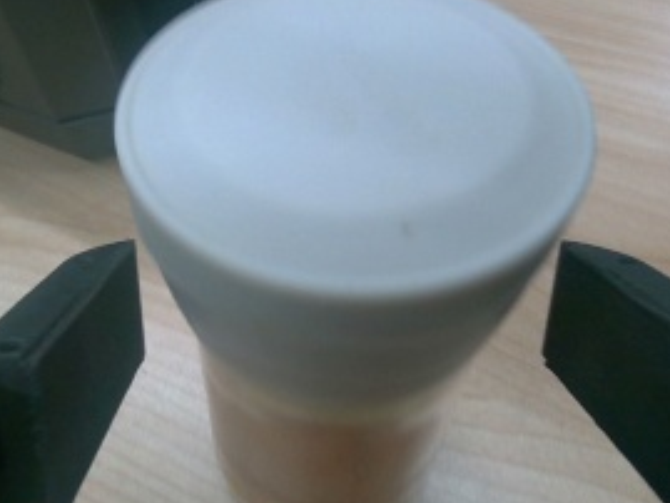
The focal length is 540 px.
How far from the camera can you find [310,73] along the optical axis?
60 mm

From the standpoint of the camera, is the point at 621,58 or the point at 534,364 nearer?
the point at 534,364

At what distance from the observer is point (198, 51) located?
2.44 inches

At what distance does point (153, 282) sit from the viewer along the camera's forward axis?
0.19 m

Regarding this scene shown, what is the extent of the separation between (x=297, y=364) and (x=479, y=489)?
11.7 centimetres

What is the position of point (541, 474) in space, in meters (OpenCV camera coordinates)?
(0.058, 0.062, 0.158)

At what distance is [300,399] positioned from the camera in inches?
2.73

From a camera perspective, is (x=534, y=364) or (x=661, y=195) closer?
(x=534, y=364)

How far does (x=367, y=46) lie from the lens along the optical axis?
0.06m

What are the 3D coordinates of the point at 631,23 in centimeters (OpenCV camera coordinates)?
(15.5, -12.0, 29.1)

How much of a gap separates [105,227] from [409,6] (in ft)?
0.54

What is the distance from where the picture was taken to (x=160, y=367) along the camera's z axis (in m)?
0.17

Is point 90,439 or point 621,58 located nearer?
point 90,439

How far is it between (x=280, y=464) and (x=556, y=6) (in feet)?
0.97

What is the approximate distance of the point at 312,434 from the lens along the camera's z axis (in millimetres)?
81

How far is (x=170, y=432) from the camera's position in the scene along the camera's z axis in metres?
0.16

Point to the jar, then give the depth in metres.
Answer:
[352, 245], 0.048 metres
